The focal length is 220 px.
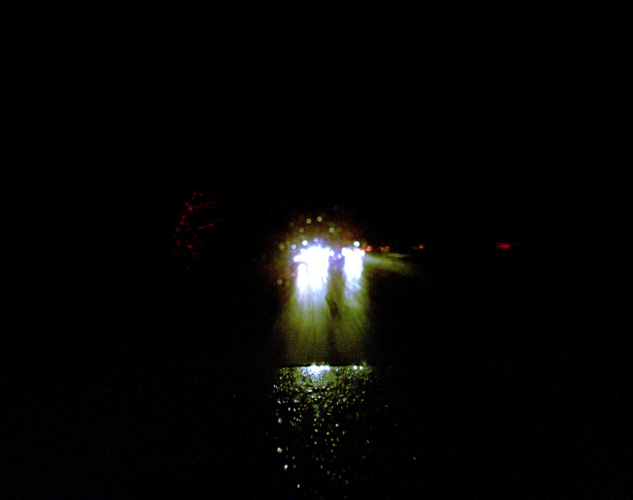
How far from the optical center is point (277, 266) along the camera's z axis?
74.6 ft

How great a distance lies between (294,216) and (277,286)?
43.8 m

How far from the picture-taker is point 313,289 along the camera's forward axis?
30.1ft

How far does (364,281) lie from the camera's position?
11088mm

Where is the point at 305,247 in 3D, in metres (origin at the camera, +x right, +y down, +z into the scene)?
(-1.58, -0.69, 28.94)

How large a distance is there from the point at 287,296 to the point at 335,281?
152 inches

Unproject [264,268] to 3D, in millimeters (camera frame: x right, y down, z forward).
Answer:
(-4841, 1492, 20118)

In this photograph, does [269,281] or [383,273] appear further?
[383,273]

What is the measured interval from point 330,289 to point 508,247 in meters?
24.7

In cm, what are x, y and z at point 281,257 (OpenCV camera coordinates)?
(-695, 96, 4316)

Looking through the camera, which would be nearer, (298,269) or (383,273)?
(383,273)

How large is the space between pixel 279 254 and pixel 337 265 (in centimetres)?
2849

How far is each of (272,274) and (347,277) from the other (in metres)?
5.53

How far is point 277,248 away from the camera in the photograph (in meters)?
47.1

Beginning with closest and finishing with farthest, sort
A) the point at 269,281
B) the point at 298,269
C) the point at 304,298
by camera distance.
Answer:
the point at 304,298, the point at 269,281, the point at 298,269

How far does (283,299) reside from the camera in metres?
7.67

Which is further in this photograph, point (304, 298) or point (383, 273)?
point (383, 273)

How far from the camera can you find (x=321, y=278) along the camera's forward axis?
1269 centimetres

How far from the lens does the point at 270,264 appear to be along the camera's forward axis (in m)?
27.4

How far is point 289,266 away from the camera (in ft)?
74.0

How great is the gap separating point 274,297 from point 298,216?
148 feet

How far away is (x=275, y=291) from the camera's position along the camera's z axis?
913 centimetres

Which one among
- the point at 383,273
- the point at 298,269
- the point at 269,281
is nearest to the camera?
the point at 269,281
